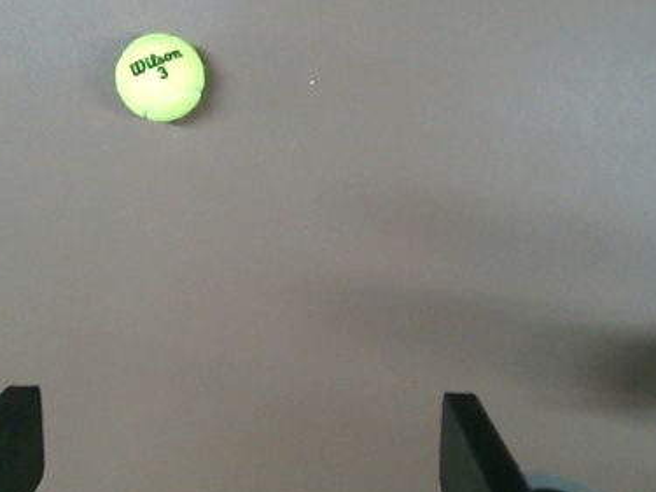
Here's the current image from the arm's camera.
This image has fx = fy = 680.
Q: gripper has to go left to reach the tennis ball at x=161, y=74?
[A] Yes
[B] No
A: [A]
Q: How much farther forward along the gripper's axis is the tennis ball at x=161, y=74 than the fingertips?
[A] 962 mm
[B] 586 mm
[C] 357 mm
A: [C]
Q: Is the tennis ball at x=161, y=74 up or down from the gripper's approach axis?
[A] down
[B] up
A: [B]
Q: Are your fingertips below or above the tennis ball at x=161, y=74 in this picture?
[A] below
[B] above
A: [A]
